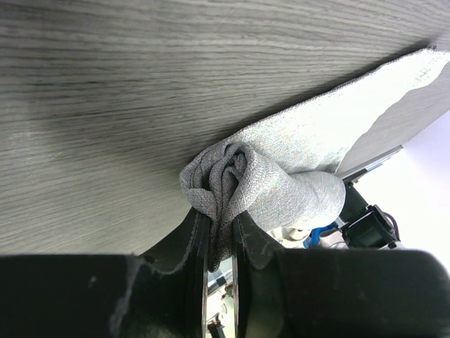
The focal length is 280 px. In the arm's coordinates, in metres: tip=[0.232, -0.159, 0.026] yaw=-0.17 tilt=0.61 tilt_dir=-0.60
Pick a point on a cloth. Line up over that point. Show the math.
Cloth: at (272, 170)
Going straight down, the gripper lands at: (203, 180)
Error right in the image ≈ 0.031 m
Error up in the image ≈ 0.013 m
Image right, in the arm's axes = (cos(yaw), sin(yaw)) = (cos(-0.17), sin(-0.17)) = (0.986, -0.169)
Image up, in the arm's axes = (-sin(yaw), cos(yaw)) = (0.169, 0.986)
Move = error right × image right + error up × image up = 0.031 × (0.986, -0.169) + 0.013 × (0.169, 0.986) = (0.033, 0.008) m
New position = tip + move = (0.232, -0.159) + (0.033, 0.008) = (0.265, -0.151) m
Length of the move = √(0.033² + 0.008²) = 0.034 m
Lined up before moving (within 0.02 m)? 0.034 ≥ 0.02, so no
